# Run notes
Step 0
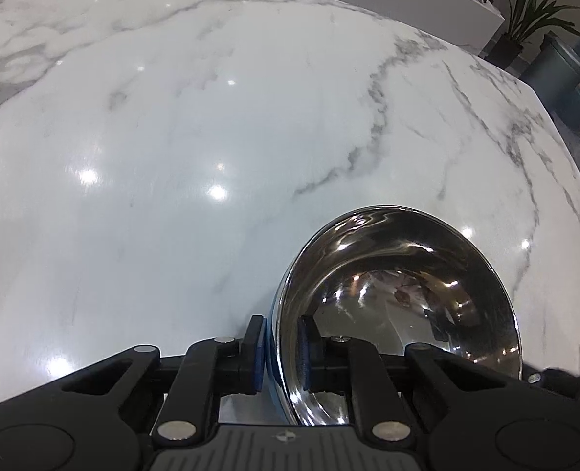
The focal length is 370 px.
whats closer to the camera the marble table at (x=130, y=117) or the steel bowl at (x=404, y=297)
steel bowl

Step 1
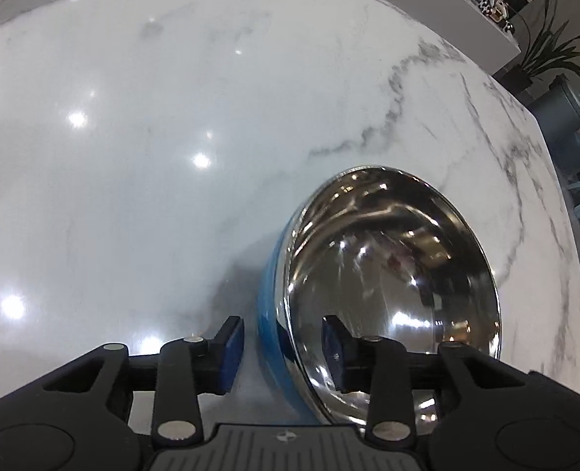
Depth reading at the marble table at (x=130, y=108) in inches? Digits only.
7.3

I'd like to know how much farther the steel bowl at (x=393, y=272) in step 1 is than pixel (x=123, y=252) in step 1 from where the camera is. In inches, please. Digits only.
1.1

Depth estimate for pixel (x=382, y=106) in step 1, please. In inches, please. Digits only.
11.7

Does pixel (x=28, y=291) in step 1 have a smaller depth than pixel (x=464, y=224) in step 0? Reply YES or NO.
YES

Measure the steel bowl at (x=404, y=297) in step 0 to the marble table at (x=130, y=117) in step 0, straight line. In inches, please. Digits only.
8.1

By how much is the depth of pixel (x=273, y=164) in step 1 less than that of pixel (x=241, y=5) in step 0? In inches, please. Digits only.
4.6

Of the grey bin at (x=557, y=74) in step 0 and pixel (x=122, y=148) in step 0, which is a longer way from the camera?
grey bin at (x=557, y=74) in step 0

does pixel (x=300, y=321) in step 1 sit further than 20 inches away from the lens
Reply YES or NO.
NO

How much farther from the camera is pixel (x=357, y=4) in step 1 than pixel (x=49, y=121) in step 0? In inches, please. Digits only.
6.4

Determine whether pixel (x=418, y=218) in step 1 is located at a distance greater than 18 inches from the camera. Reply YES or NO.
NO

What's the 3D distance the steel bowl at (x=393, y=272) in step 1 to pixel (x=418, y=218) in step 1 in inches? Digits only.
1.2

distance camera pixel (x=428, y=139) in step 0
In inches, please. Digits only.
12.3

